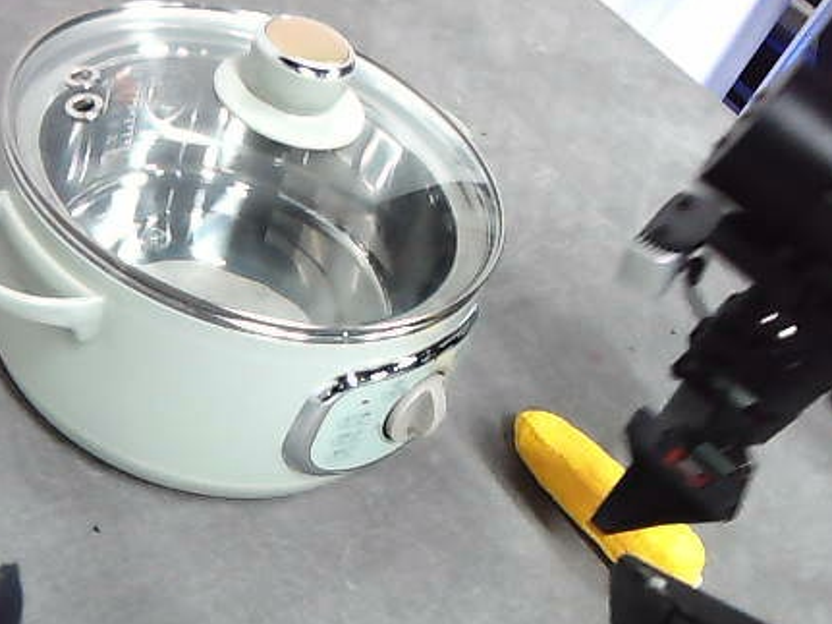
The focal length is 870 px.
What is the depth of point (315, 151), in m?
0.382
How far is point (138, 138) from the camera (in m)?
0.465
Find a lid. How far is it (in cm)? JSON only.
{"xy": [246, 217], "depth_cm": 51.2}
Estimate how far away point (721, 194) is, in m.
0.349
